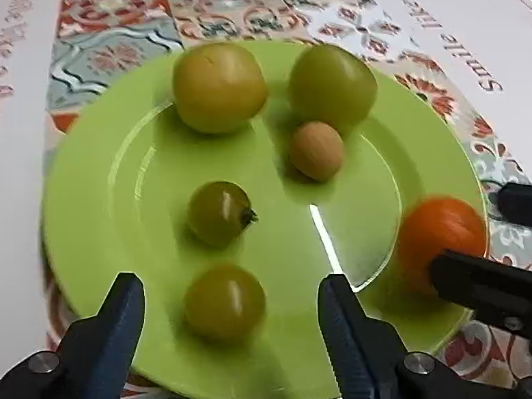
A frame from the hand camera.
Before I do anything, I need to know how wide the small tan fruit at (317,149) is. Give it in cm.
Roughly 2.9 cm
In three-dimensional space, how far apart are the small tan fruit at (317,149) and the orange at (437,242), in cm?
Roughly 7.9 cm
Which one is deeper in the image, the orange at (437,242) or the green plate at (99,184)?
The green plate
I want to know how far the small tan fruit at (317,149) is from the camera. Give it in cm.
Roughly 20.0 cm
